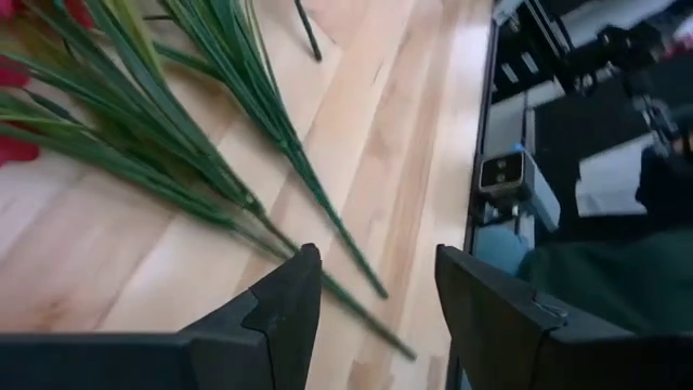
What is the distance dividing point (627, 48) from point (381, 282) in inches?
26.55

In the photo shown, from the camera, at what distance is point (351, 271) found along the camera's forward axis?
232 mm

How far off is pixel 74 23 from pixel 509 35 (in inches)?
26.83

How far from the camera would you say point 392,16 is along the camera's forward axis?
0.338 metres

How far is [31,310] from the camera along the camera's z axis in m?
0.128

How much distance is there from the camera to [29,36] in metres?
0.146

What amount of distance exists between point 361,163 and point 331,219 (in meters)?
0.055

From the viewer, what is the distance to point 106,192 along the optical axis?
0.496ft

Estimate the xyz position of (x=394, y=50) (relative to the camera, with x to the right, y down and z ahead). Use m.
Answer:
(0.042, -0.138, 0.327)

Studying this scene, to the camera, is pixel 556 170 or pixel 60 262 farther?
pixel 556 170

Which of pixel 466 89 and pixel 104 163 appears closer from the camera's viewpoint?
pixel 104 163

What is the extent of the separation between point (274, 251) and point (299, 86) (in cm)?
11.5

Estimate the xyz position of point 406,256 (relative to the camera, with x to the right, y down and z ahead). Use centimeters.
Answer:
(4.4, 4.5, 27.2)

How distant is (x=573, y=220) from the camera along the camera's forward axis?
2071mm

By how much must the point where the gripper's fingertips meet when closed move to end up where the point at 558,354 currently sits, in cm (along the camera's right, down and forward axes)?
(2.3, 0.5, -5.5)

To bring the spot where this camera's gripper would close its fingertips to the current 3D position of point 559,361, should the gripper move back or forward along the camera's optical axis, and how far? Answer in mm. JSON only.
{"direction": "back", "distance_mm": 55}

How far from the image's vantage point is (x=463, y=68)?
16.43 inches

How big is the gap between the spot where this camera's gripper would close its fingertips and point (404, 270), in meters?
0.164

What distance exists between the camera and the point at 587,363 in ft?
0.159

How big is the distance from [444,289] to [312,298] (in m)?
0.038

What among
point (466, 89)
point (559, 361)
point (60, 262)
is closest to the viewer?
point (559, 361)

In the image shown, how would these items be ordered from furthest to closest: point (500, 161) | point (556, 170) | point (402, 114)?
point (556, 170), point (500, 161), point (402, 114)

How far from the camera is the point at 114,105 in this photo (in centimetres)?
15.3

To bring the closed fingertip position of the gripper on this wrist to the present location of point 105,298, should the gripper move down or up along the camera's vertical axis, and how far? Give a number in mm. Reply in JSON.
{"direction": "down", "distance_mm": 22}

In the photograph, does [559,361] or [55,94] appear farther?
[55,94]

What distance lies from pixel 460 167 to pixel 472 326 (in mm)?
295

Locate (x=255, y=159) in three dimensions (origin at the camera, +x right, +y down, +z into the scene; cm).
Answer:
(-5.5, -2.2, 20.3)
